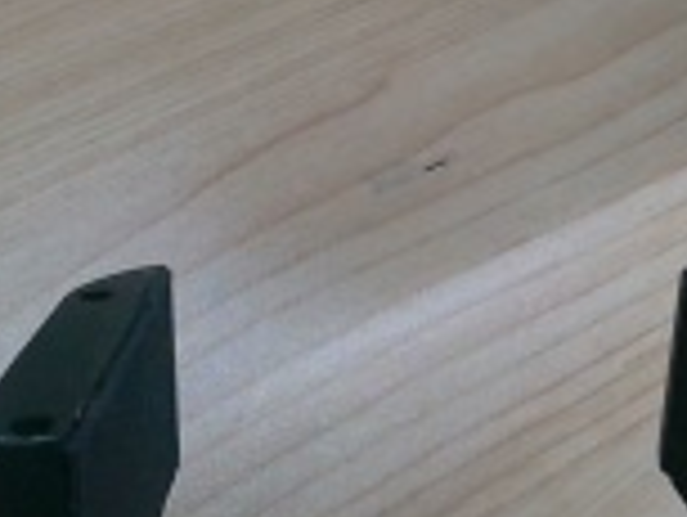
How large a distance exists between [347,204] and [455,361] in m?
0.036

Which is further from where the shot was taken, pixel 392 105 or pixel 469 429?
pixel 392 105

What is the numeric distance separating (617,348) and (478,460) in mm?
35

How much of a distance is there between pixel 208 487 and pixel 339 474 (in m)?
0.021

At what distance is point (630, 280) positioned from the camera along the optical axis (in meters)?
0.184

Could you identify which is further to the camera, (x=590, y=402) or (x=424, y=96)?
(x=424, y=96)

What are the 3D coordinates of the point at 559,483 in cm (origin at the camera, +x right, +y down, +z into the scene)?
(3.6, 3.8, 16.3)

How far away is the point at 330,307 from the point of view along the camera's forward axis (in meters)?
0.171

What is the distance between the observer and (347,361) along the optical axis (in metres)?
0.167

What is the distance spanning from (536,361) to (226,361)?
2.15 inches

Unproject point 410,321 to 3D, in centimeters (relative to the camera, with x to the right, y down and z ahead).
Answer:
(1.2, 1.1, 17.2)

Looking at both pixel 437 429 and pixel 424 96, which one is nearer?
pixel 437 429

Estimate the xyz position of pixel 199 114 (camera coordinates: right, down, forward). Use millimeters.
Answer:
(-27, -27, 186)

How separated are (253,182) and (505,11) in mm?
72

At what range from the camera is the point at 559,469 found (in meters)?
0.164

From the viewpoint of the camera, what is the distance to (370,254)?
0.178 m

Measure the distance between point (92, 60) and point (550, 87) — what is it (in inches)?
3.64

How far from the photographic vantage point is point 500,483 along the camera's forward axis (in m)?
0.161

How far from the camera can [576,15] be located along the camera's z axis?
0.708 ft

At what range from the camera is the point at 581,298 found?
181 mm

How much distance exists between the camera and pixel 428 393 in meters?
0.167
